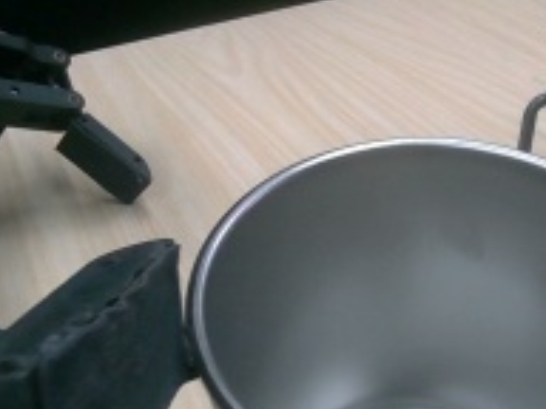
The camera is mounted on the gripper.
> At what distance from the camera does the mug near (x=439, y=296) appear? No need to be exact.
15 centimetres
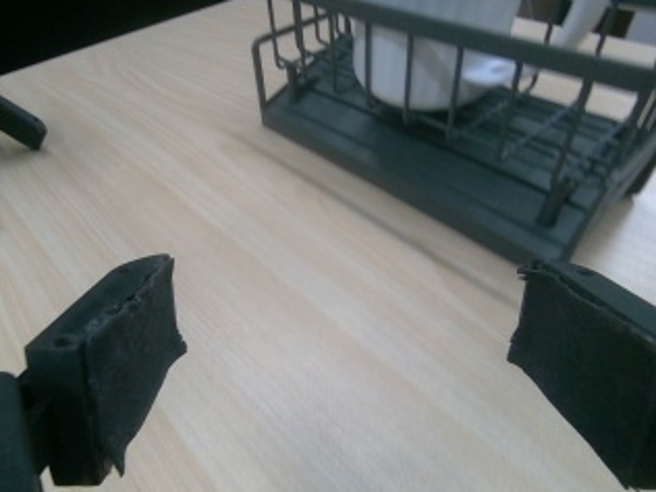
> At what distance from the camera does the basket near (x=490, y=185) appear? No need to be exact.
24 centimetres
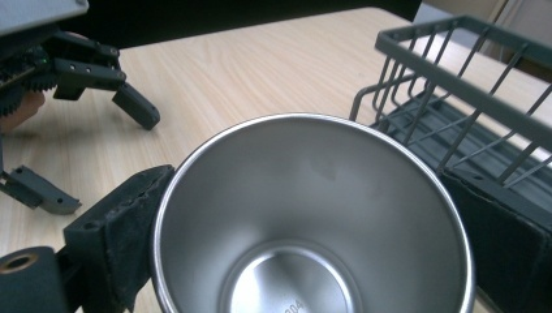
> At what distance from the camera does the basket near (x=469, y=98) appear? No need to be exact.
14 centimetres
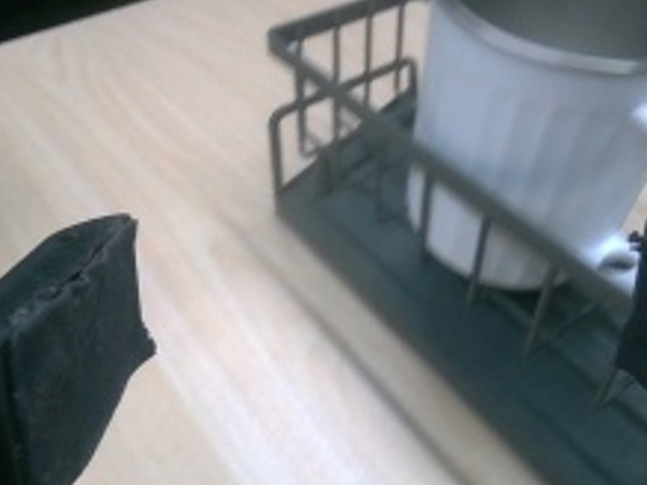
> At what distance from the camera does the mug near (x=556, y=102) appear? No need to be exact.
17 centimetres
